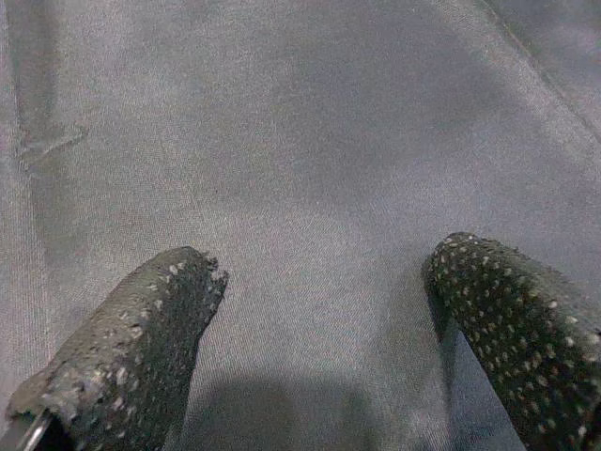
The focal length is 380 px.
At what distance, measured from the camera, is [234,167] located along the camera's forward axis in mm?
126

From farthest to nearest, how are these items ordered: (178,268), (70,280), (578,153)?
(578,153)
(70,280)
(178,268)

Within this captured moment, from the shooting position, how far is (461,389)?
9.5 cm

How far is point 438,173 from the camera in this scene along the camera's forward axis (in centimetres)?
12.8

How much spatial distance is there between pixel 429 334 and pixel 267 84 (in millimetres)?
103

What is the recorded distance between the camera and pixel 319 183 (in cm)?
12.5

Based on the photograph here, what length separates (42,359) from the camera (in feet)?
0.316

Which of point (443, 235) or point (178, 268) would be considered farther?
point (443, 235)

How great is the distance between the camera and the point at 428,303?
0.104 m

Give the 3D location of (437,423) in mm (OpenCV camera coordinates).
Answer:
(32, 47, 91)

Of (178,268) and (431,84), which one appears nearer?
(178,268)

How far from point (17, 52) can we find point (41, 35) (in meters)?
0.011

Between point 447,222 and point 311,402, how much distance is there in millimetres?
67

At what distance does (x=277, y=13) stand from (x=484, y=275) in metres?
0.131

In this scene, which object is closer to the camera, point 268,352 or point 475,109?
point 268,352

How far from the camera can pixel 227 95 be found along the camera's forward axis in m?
0.139

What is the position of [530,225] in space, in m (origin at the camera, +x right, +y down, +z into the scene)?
(0.071, 0.000, 0.119)

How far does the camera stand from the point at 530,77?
146mm

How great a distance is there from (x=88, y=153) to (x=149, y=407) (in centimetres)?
9.4

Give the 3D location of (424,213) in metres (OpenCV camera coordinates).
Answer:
(0.038, -0.003, 0.120)

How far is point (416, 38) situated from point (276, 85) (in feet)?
0.199

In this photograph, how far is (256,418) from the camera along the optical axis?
91 mm

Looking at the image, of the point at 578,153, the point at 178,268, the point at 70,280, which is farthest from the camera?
the point at 578,153
